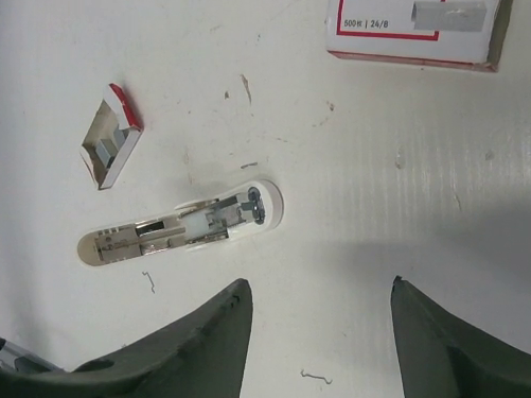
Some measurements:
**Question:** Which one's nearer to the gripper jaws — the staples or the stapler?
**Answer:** The stapler

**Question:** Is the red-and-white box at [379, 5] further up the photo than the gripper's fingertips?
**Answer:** Yes

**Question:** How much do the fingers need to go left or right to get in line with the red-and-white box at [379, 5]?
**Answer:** Right: 2.1 centimetres

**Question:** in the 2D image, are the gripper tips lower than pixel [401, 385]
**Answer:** No

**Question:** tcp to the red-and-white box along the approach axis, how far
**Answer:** Roughly 8.2 centimetres

